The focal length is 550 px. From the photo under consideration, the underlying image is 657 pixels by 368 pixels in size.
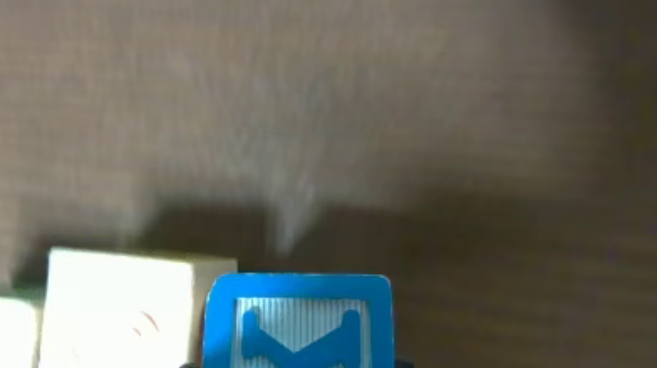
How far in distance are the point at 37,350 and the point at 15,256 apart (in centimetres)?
4.3

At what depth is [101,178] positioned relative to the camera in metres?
0.133

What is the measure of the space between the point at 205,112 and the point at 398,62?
0.047 m

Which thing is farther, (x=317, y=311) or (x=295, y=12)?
(x=295, y=12)

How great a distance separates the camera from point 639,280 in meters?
0.113

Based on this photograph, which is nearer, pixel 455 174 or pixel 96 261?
pixel 96 261

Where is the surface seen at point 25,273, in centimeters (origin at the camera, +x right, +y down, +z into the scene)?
(-7.8, 2.3, 13.3)

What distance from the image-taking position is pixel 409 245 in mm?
120

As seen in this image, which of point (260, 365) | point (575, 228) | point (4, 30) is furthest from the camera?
point (4, 30)

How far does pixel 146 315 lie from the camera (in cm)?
9.8

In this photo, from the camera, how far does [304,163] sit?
12.6cm

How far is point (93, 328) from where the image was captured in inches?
3.86

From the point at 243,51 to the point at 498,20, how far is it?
5.8 cm

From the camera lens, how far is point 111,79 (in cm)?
13.6

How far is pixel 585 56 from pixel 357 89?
48mm

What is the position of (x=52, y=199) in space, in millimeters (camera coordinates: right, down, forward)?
(-71, 4, 134)

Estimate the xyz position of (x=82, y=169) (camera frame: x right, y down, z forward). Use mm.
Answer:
(-62, -4, 134)

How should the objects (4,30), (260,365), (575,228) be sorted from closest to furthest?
(260,365) → (575,228) → (4,30)

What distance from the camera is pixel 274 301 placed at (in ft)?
0.285

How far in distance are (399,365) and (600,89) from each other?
0.240 feet

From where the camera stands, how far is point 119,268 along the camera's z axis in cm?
9.9

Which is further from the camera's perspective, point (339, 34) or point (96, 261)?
point (339, 34)

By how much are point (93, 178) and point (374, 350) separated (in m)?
0.086
